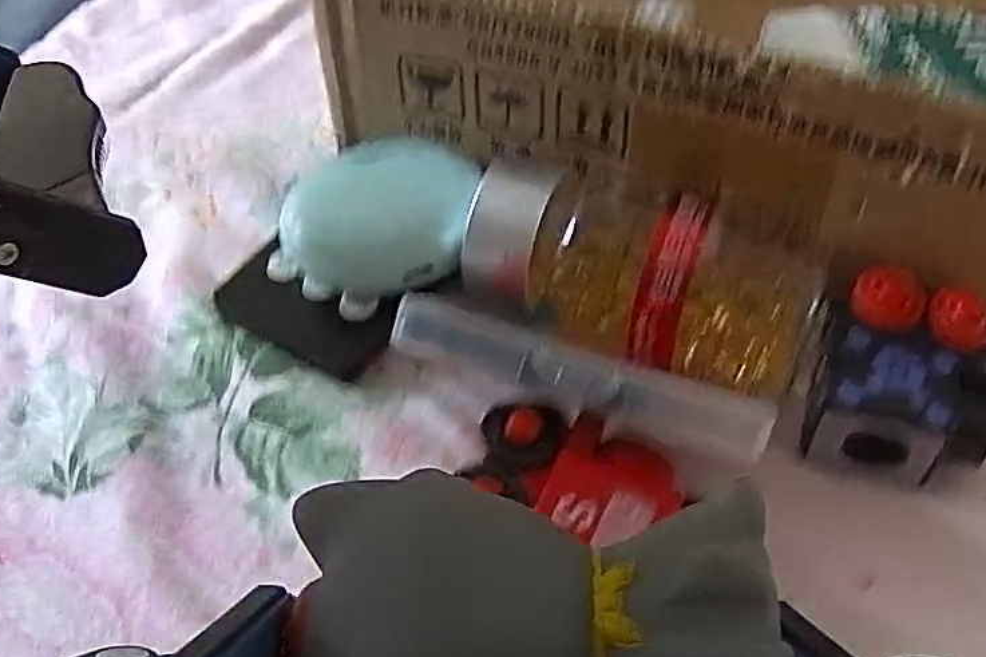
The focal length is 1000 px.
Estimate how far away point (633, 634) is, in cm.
11.4
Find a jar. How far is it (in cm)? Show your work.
Pixel: (636, 276)
Edges: (469, 222), (810, 318)
Apparent size = sqrt((810 - 469)**2 + (318 - 222)**2) = 354 px
Actual size ~ 9.0 cm
Depth = focal length * actual size / apparent size = 1000 * 9.0 / 354 = 25.4 cm
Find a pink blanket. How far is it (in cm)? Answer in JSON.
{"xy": [26, 493], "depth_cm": 24.5}
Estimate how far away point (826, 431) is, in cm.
23.9
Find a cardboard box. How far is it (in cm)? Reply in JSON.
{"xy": [487, 22], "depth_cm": 25.2}
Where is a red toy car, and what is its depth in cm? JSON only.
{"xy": [598, 487], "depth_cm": 21.6}
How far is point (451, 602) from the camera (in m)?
0.114
